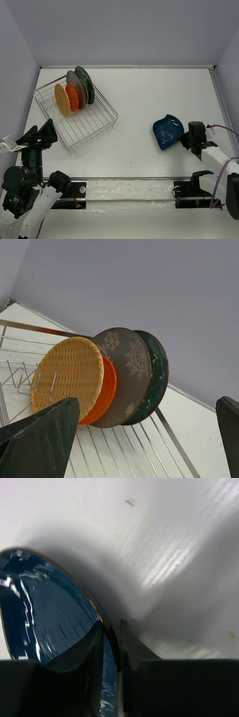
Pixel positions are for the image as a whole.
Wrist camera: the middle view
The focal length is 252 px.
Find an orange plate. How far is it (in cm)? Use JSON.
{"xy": [106, 394], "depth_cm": 48.2}
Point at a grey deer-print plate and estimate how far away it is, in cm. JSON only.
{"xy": [127, 368], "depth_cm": 51.1}
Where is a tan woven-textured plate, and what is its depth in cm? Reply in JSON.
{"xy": [68, 374], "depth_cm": 47.0}
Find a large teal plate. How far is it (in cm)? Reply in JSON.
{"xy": [160, 371], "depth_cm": 49.2}
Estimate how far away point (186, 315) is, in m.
0.76
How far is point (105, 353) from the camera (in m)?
0.55
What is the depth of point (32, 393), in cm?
48.7
